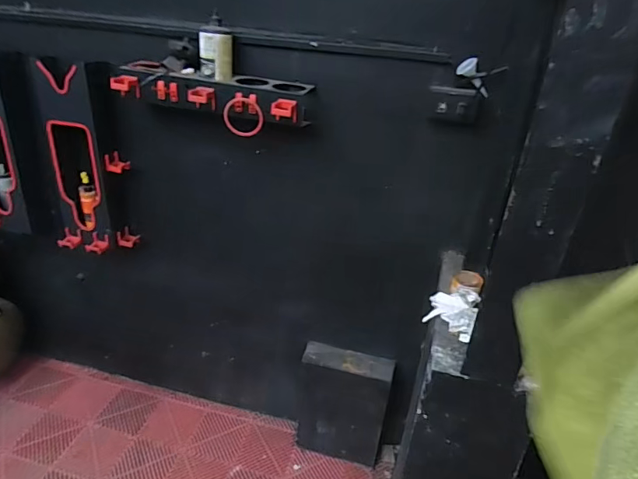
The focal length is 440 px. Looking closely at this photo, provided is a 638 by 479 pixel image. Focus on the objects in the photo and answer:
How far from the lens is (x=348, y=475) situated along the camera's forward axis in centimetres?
155.7

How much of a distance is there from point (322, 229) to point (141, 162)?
617 millimetres

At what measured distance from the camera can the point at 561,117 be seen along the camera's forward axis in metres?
0.595

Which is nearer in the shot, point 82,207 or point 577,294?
point 577,294

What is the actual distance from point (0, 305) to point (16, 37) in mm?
922

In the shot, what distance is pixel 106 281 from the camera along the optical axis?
5.569 feet

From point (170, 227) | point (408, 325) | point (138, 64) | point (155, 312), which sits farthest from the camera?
point (155, 312)

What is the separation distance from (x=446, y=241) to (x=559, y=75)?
695mm

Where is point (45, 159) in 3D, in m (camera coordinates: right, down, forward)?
(-0.944, -0.278, 1.518)

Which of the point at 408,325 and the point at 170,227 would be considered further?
the point at 170,227

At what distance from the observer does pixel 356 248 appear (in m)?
1.420

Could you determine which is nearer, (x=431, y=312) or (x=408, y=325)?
(x=431, y=312)

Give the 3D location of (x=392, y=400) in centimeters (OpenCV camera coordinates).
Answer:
(24.5, 53.5, 146.4)

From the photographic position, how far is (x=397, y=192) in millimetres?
1276

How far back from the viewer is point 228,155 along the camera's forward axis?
1.425 metres

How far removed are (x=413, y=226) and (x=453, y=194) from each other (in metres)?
0.161

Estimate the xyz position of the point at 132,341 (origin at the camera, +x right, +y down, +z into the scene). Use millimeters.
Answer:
(-760, 417, 1793)

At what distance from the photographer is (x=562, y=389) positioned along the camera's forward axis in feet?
1.556

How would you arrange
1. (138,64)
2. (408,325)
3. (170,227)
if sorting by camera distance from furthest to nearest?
1. (170,227)
2. (408,325)
3. (138,64)

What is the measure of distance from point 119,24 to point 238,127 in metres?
0.519

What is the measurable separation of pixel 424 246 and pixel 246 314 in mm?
731

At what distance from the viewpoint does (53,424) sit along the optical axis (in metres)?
1.612

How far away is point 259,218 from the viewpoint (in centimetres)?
151.6
